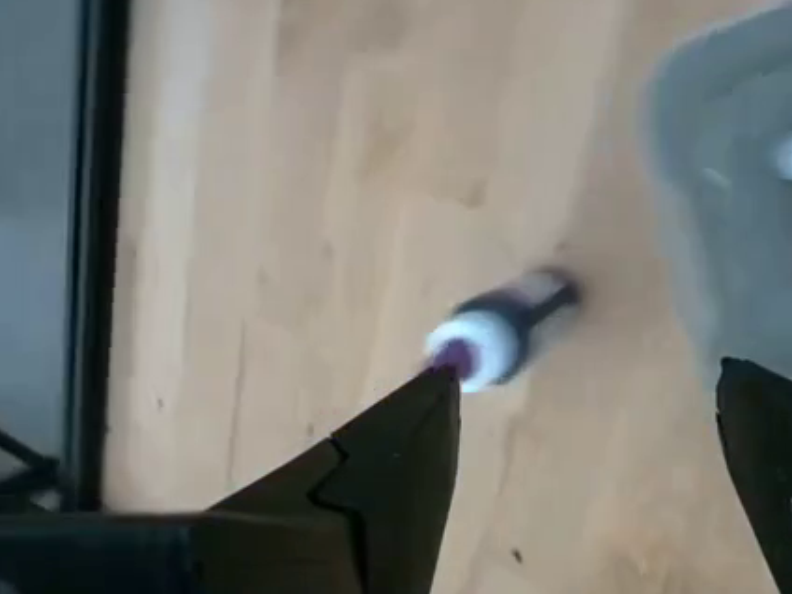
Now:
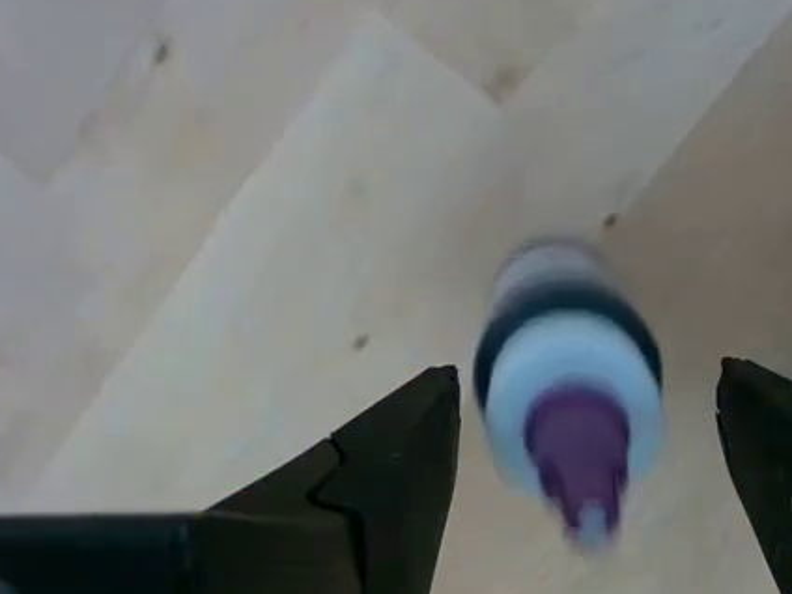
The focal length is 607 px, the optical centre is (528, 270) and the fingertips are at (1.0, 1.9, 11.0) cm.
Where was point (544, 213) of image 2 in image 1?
[520, 258]
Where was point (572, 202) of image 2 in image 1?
[532, 246]
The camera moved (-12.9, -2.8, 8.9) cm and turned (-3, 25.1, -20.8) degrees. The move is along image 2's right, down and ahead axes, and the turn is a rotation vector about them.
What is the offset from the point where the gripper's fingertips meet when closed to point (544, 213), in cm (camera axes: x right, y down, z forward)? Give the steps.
In image 1: (520, 258)
Lens distortion: small
With the camera's turn undone = (520, 258) rotated by (3, -25.1, 20.8) degrees = (252, 169)
Shift in x = 252 - 544 = -292 px
Pixels from centre = 252 - 528 = -276 px
Depth = (focal length * move right - pixels from centre * move ahead) / shift = (607 * (-12.9) - (-276) * 8.9) / (-292) = (-7830.3 - (-2456.4)) / (-292) = -5373.9 / (-292) = 18.4 cm
Right of the camera = (x - centre x) * depth / focal length = (544 - 528) * 18.4 / 607 = 0.5 cm
Down from the camera = (y - centre y) * depth / focal length = (213 - 270) * 18.4 / 607 = -1.7 cm
Offset = (right, down, depth) - fingertips = (0.5, -1.7, 18.4) - (1.0, 1.9, 11.0) = (-0.5, -3.6, 7.4) cm
If I closed now, would that point be between the fingertips? no
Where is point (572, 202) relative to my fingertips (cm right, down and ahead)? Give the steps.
In image 1: (532, 246)
Lens distortion: small
With the camera's turn undone = (532, 246) rotated by (3, -25.1, 20.8) degrees = (270, 162)
Shift in x = 270 - 572 = -302 px
Pixels from centre = 270 - 528 = -258 px
Depth = (focal length * move right - pixels from centre * move ahead) / shift = (607 * (-12.9) - (-258) * 8.9) / (-302) = (-7830.3 - (-2296.2)) / (-302) = -5534.1 / (-302) = 18.3 cm
Right of the camera = (x - centre x) * depth / focal length = (572 - 528) * 18.3 / 607 = 1.3 cm
Down from the camera = (y - centre y) * depth / focal length = (202 - 270) * 18.3 / 607 = -2.1 cm
Offset = (right, down, depth) - fingertips = (1.3, -2.1, 18.3) - (1.0, 1.9, 11.0) = (0.3, -4.0, 7.3) cm
If I closed now, would that point be between the fingertips? no
